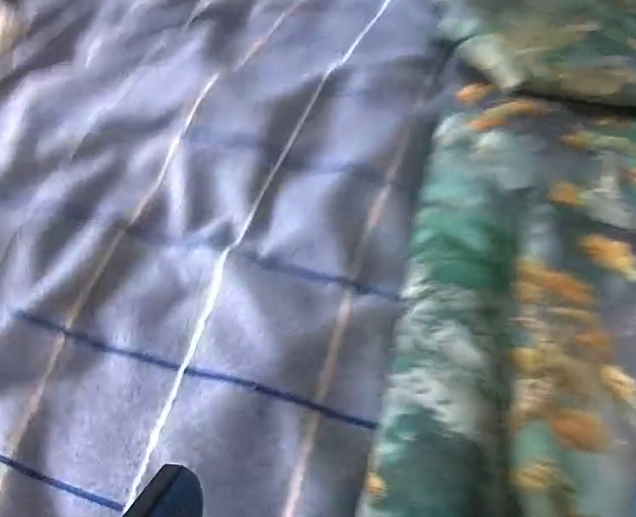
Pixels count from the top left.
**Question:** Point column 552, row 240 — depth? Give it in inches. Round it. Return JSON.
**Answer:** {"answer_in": 8}

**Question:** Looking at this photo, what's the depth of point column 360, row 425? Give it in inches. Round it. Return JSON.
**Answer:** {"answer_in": 7}

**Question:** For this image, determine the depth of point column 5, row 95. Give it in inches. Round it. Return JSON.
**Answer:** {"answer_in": 11}

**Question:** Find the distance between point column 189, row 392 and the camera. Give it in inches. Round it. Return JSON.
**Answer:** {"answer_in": 7}

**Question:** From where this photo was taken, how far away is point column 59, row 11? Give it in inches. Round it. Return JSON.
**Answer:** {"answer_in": 12}

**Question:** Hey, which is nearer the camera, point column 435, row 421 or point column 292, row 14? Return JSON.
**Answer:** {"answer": "point column 435, row 421"}

